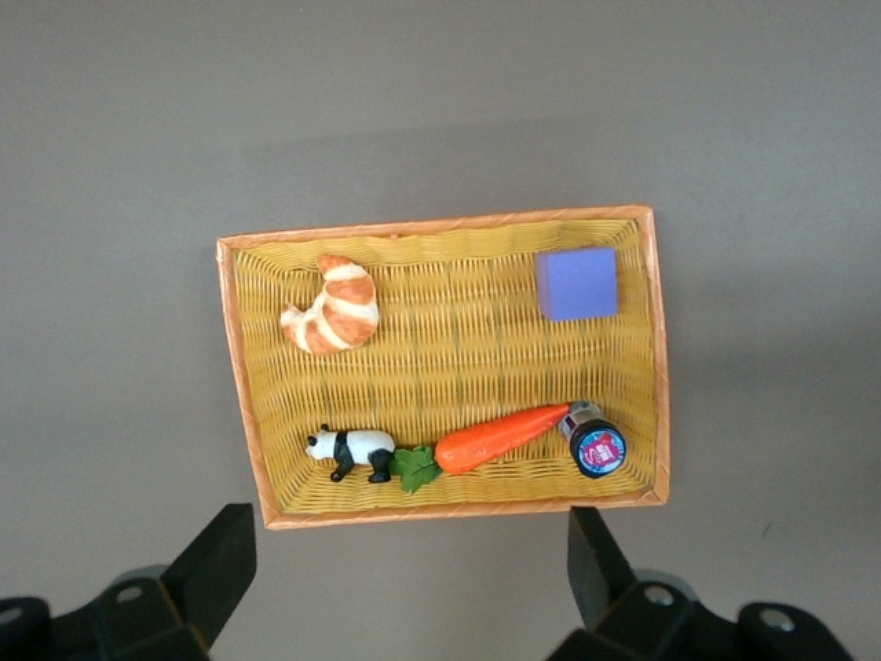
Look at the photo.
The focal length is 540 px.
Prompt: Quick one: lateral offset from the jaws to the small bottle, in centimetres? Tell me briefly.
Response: 14.7cm right, more or less.

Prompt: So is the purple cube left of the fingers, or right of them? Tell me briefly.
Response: My answer: right.

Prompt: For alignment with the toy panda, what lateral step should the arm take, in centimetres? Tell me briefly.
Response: Something like 7.0cm left.

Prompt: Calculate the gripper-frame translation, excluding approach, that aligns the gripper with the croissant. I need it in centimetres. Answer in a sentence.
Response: Translate 8.8cm left and 4.8cm up.

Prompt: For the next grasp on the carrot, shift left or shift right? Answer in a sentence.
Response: It's right for the carrot.

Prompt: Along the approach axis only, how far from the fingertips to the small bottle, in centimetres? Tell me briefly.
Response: Around 30.8cm forward.

